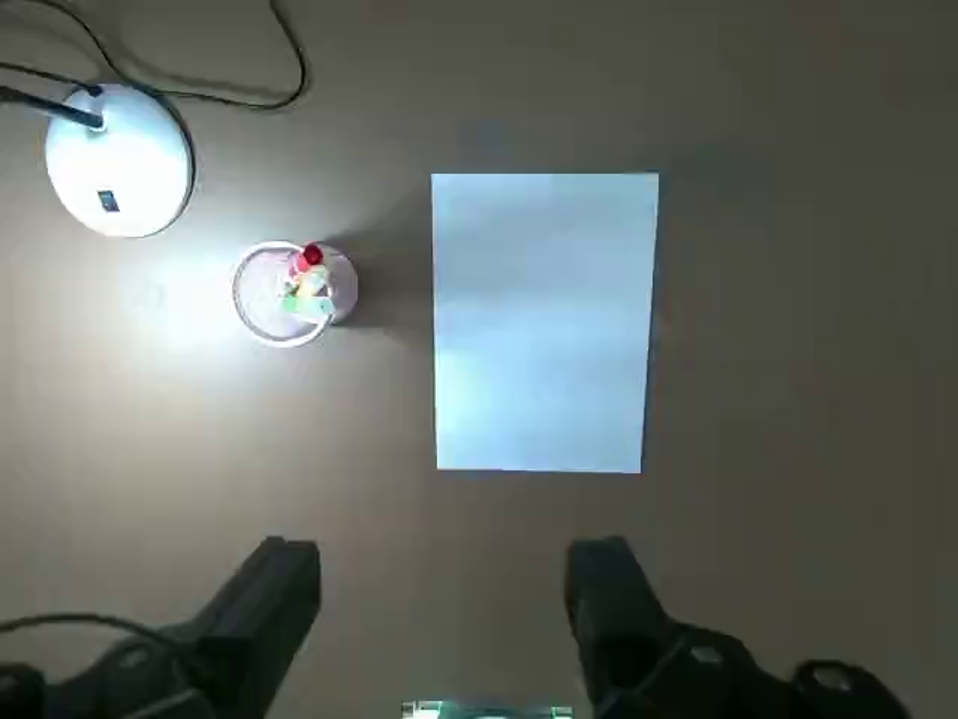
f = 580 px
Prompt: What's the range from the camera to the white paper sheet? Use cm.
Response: approx. 56.2 cm

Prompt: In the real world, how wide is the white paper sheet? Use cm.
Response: approx. 21.0 cm

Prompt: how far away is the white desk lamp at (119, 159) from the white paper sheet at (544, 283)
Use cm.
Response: approx. 41.2 cm

